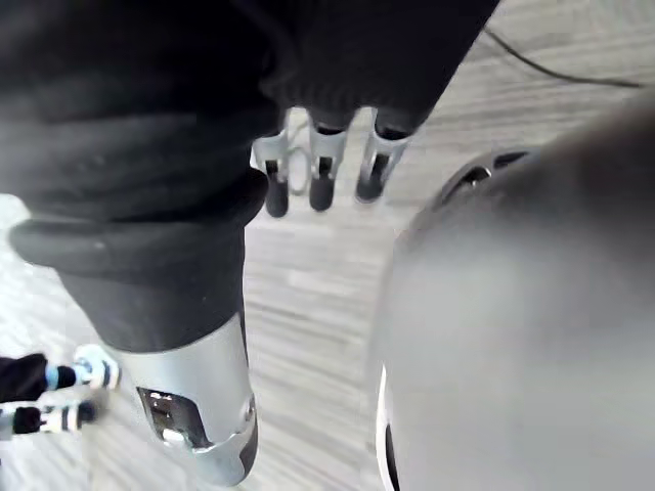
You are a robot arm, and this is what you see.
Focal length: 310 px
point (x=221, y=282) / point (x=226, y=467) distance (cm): 5.8
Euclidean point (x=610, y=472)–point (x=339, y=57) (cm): 15.9
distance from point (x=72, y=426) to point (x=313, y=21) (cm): 133.3
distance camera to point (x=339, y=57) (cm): 6.7
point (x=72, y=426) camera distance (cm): 96.7
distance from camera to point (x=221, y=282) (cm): 6.9
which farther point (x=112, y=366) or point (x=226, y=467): point (x=112, y=366)
